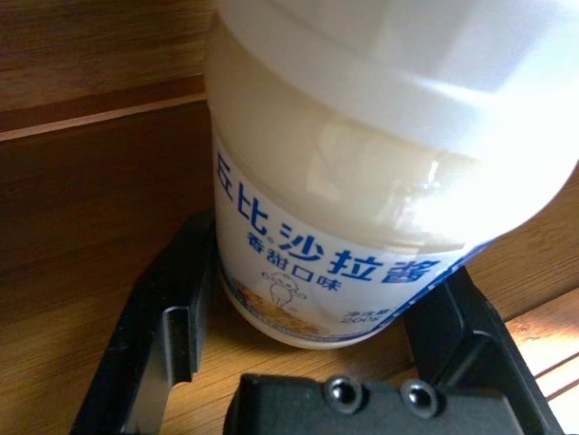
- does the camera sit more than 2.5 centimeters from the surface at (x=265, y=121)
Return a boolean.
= True
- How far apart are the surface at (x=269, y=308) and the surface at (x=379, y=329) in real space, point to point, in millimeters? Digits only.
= 27
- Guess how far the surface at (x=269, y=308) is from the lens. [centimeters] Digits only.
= 7.7
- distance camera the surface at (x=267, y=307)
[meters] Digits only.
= 0.077
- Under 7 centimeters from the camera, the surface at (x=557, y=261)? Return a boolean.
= False
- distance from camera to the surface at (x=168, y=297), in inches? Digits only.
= 2.8
